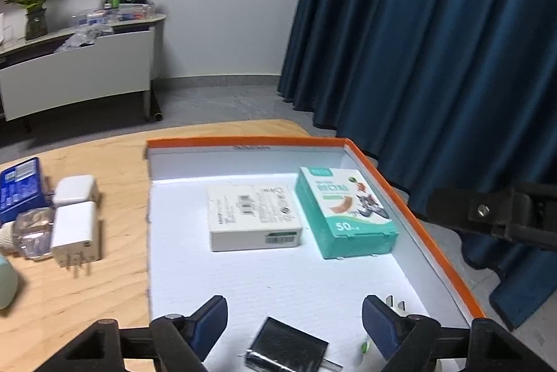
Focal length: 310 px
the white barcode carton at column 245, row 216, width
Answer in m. 0.074 m
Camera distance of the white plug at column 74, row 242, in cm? Roughly 19.3 cm from the viewpoint.
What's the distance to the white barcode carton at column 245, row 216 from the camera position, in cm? About 24.6 cm.
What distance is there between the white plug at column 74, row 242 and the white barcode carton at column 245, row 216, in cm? That's roughly 14.3 cm.
